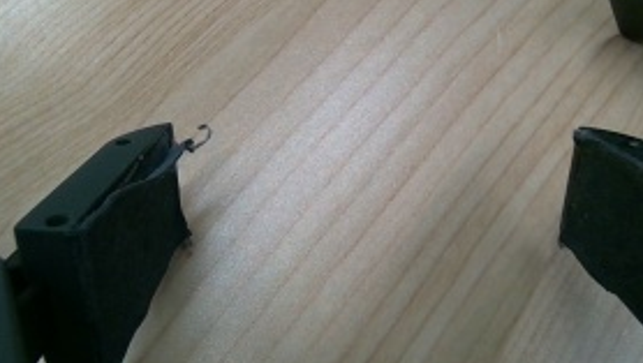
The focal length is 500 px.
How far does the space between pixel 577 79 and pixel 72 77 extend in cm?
12.5

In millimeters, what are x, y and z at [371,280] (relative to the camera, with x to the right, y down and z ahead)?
(10, 20, 102)

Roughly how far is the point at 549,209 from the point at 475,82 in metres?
0.036

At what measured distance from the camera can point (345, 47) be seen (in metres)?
0.126

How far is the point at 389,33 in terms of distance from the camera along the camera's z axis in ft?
0.423

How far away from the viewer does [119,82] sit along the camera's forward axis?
0.381ft

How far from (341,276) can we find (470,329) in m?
0.027

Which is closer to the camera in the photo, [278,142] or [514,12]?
[278,142]

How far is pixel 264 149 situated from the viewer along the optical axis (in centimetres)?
11.2

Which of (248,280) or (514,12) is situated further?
(514,12)

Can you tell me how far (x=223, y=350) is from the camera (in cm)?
9.5

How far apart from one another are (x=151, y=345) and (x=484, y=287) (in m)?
0.065

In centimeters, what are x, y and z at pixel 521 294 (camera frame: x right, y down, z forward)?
(4.1, 2.3, 10.3)

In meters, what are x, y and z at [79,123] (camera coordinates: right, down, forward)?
(-0.054, -0.013, 0.111)

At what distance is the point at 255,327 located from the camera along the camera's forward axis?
9.7cm

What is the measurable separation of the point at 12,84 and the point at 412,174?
94 millimetres

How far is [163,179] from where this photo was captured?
0.265ft

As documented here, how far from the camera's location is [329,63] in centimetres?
12.3

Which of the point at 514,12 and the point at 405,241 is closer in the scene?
the point at 405,241

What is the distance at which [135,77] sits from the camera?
0.117 m
